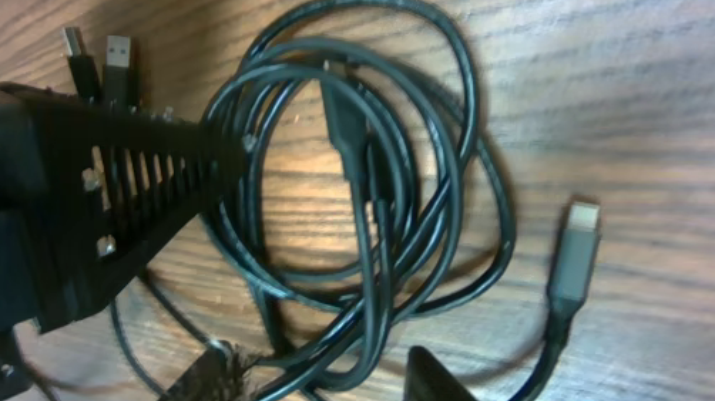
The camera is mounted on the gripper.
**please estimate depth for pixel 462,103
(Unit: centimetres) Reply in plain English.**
Somewhere near 15.0 cm.

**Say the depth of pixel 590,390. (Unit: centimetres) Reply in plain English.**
I'd say 15.0 cm.

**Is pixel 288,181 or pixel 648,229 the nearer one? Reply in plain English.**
Pixel 648,229, by the look of it.

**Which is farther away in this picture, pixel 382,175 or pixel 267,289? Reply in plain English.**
The farther one is pixel 267,289.

